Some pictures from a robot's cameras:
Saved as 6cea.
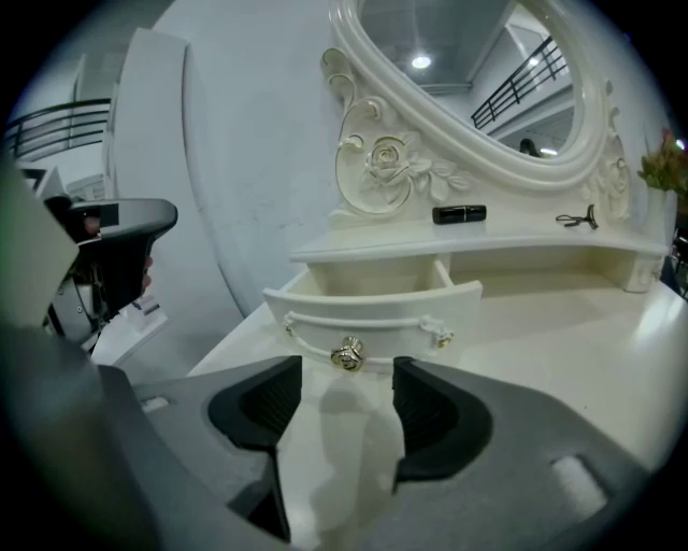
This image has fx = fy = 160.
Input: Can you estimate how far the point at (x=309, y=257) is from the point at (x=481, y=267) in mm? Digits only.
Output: 261
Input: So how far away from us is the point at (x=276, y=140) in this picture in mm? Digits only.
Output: 275
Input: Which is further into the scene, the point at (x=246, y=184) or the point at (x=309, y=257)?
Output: point at (x=246, y=184)
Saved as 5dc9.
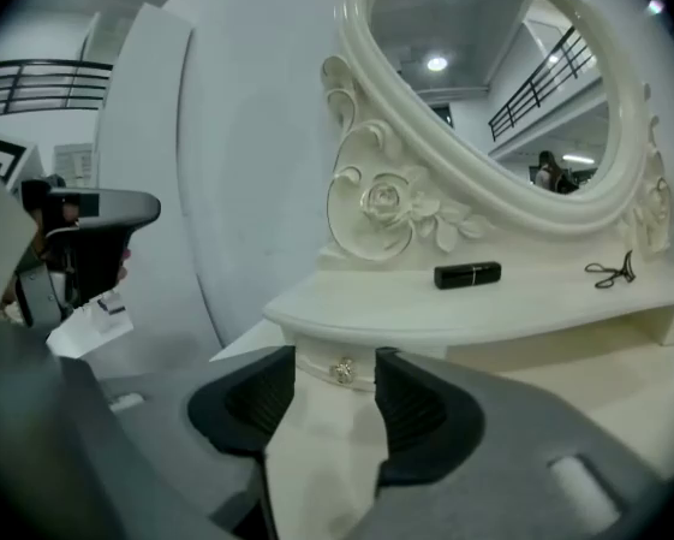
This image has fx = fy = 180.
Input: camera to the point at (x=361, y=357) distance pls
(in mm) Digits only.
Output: 163
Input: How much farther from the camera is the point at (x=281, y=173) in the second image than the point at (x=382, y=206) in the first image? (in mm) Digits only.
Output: 56
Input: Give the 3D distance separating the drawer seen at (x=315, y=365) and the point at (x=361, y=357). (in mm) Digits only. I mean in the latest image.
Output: 61
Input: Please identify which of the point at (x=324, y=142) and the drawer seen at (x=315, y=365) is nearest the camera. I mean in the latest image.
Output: drawer seen at (x=315, y=365)
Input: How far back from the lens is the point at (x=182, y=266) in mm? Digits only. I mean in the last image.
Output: 466
